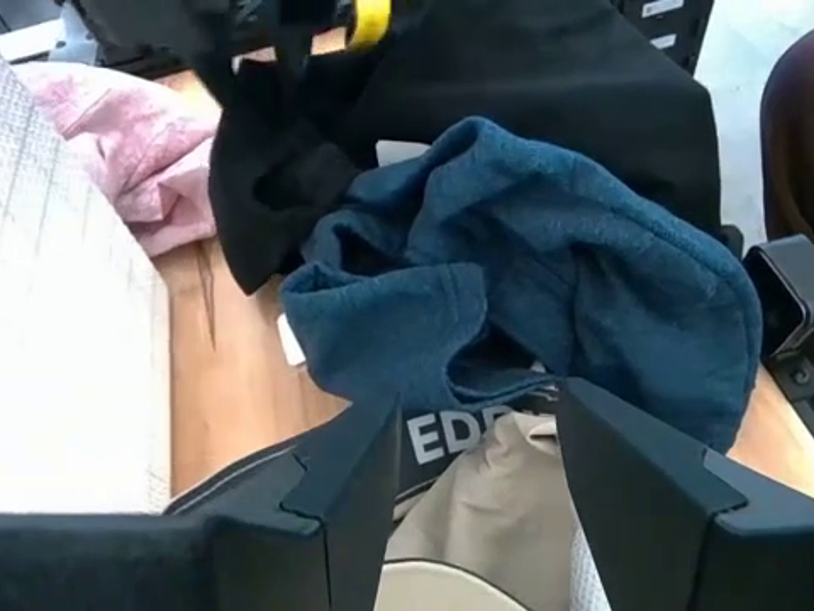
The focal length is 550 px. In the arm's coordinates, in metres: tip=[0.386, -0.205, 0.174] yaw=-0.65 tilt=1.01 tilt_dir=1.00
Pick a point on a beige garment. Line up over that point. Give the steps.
Beige garment: pixel (482, 508)
Spot straight below the gripper: (506, 555)
Gap right in the picture ≈ -0.008 m
Gap up in the picture ≈ 0.017 m
Picture right, in the arm's axes = (cos(yaw), sin(yaw)) = (cos(-0.65), sin(-0.65)) = (0.796, -0.605)
Picture up, in the arm's axes = (-sin(yaw), cos(yaw)) = (0.605, 0.796)
Move = gap right × picture right + gap up × picture up = -0.008 × (0.796, -0.605) + 0.017 × (0.605, 0.796) = (0.004, 0.018) m
New position = tip + move = (0.386, -0.205) + (0.004, 0.018) = (0.390, -0.187) m
Length of the move = √(0.004² + 0.018²) = 0.018 m
Lined up already (within 0.02 m)? 0.018 < 0.02, so yes
